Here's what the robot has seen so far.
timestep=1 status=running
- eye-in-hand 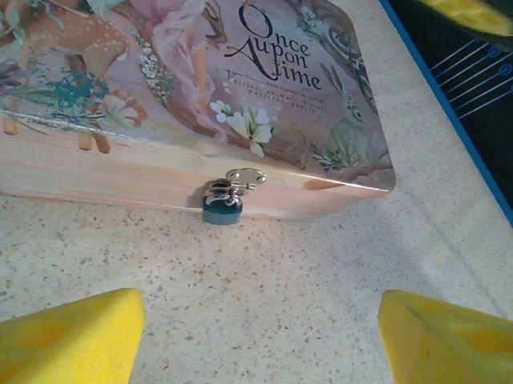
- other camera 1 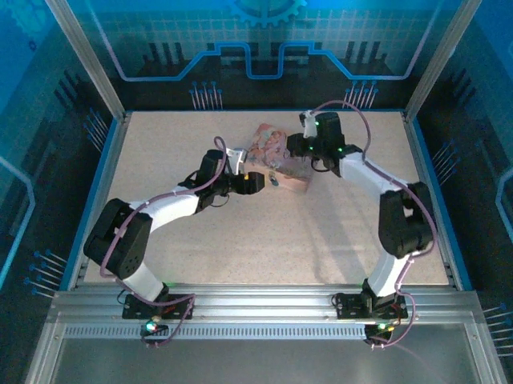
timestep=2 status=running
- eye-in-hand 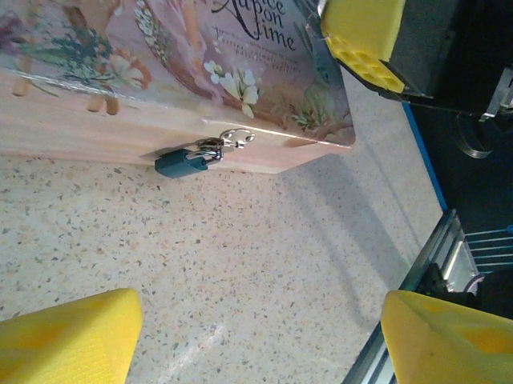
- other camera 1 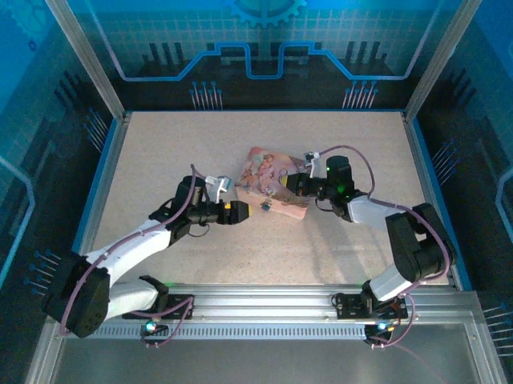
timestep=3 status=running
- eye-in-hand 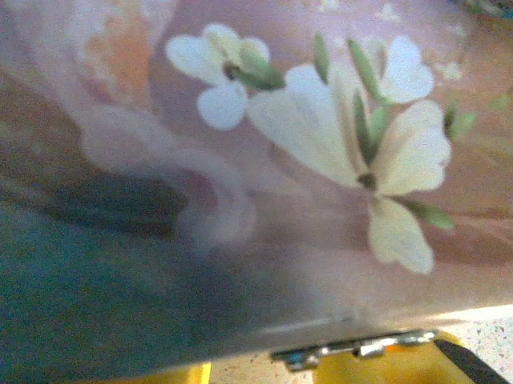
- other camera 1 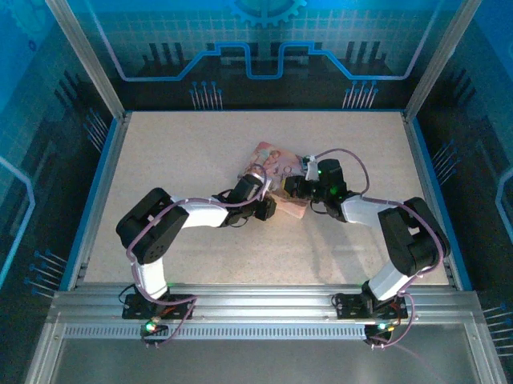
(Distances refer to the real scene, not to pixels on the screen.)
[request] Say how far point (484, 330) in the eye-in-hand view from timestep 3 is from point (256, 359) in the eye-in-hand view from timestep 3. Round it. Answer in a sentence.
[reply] Measured in 3D, the distance from point (484, 330) in the eye-in-hand view from timestep 3 to point (256, 359) in the eye-in-hand view from timestep 3 is 4 in.
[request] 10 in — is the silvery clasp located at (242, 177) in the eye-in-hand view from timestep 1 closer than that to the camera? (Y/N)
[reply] Y
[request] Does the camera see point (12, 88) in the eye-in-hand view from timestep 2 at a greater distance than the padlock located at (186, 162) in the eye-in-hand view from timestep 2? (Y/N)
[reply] N
